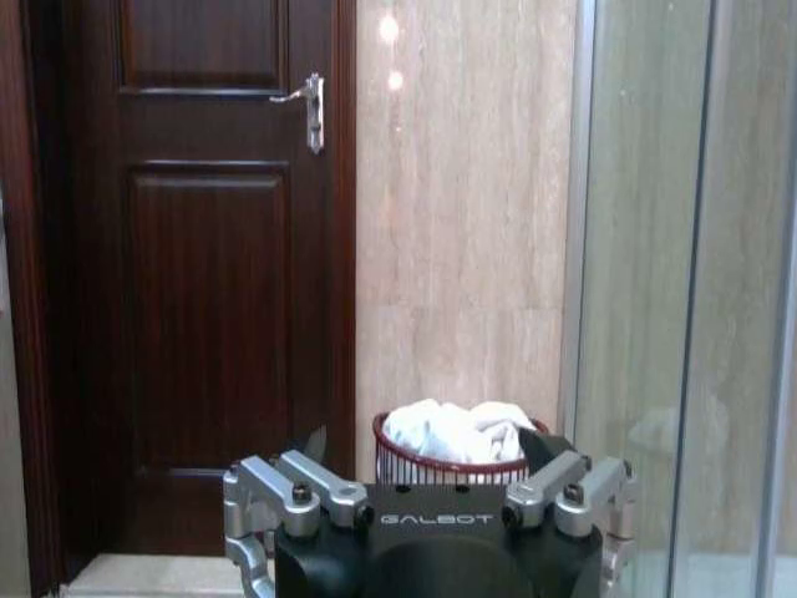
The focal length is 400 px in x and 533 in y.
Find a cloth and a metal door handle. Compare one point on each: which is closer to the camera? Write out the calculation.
Cloth: pixel (450, 432), depth ≈ 83.2 cm
Metal door handle: pixel (311, 90), depth ≈ 104.3 cm
Comparison: 83.2 < 104.3
Closer to the camera: cloth
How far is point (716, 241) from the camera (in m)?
0.56
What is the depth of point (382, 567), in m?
0.12
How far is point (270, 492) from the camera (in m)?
0.14
